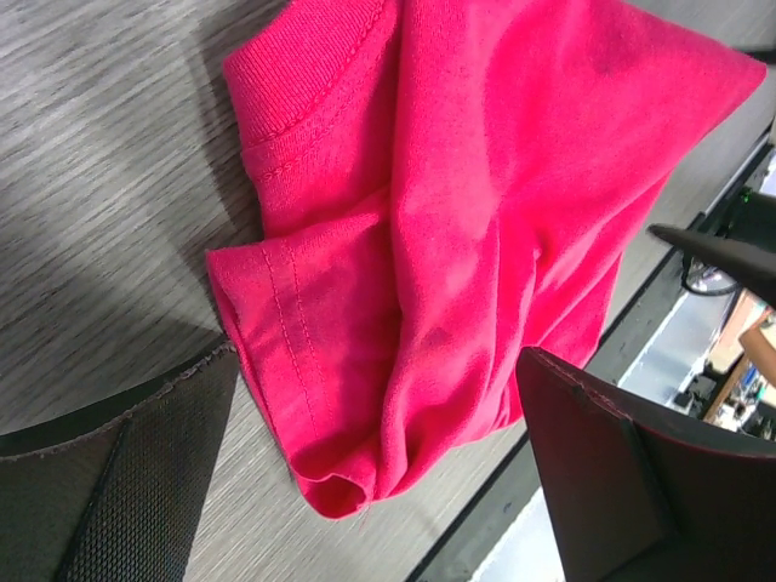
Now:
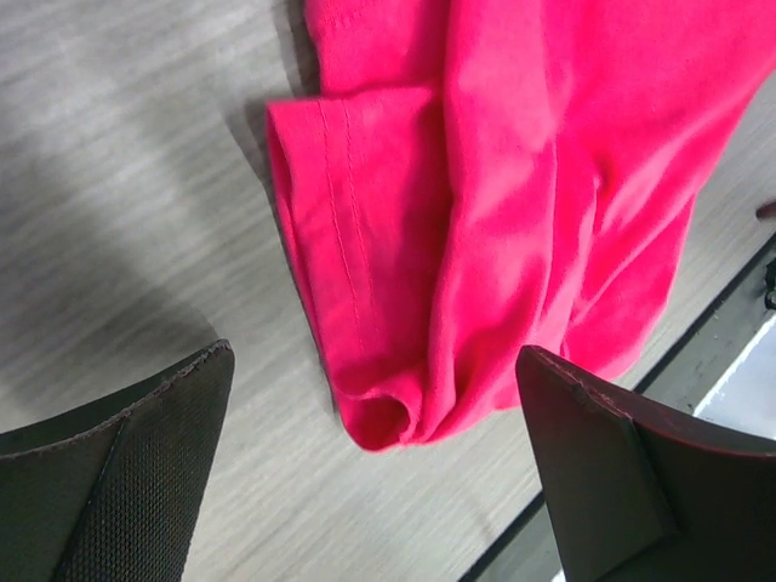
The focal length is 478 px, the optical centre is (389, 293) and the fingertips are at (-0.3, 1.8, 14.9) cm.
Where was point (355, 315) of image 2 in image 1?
[309, 407]
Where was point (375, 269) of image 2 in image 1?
[326, 367]
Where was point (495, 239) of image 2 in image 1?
[443, 339]
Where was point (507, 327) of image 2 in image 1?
[455, 405]
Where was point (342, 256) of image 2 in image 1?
[293, 362]
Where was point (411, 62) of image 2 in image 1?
[356, 178]
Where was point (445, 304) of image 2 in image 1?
[397, 400]
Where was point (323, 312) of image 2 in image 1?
[276, 410]
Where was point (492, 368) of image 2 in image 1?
[440, 442]
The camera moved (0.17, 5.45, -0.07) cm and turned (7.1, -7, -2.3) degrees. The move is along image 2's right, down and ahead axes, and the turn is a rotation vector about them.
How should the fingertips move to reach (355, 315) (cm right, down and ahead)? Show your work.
Same point in image 1: (309, 407)
Lens distortion: small
Corrected for the turn = (309, 407) rotated by (-7.1, 7, 2.3) degrees = (360, 468)
Parallax in y = 468 − 315 = 153 px
Pixels from centre = 468 − 293 = 175 px
Depth = (focal length × move down − pixels from centre × move ahead) / parallax = (478 × 5.45 − 175 × (-0.07)) / 153 = (2605.1 − (-12.25)) / 153 = 2617.35 / 153 = 17.1 cm
Right of the camera = (x − centre x) × depth / focal length = (355 − 389) × 17.1 / 478 = -1.2 cm
Down from the camera = (y − centre y) × depth / focal length = (315 − 293) × 17.1 / 478 = 0.8 cm
Offset = (right, down, depth) − fingertips = (-1.2, 0.8, 17.1) − (-0.3, 1.8, 14.9) = (-0.9, -1.0, 2.2) cm
Is that point where the fingertips would close? no
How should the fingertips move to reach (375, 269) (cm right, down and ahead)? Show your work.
Same point in image 1: (326, 367)
Lens distortion: small
Corrected for the turn = (326, 367) rotated by (-7.1, 7, 2.3) degrees = (380, 427)
Parallax in y = 427 − 269 = 158 px
Pixels from centre = 427 − 293 = 134 px
Depth = (focal length × move down − pixels from centre × move ahead) / parallax = (478 × 5.45 − 134 × (-0.07)) / 158 = (2605.1 − (-9.38)) / 158 = 2614.48 / 158 = 16.5 cm
Right of the camera = (x − centre x) × depth / focal length = (375 − 389) × 16.5 / 478 = -0.5 cm
Down from the camera = (y − centre y) × depth / focal length = (269 − 293) × 16.5 / 478 = -0.8 cm
Offset = (right, down, depth) − fingertips = (-0.5, -0.8, 16.5) − (-0.3, 1.8, 14.9) = (-0.2, -2.6, 1.6) cm
Is that point where the fingertips would close? no
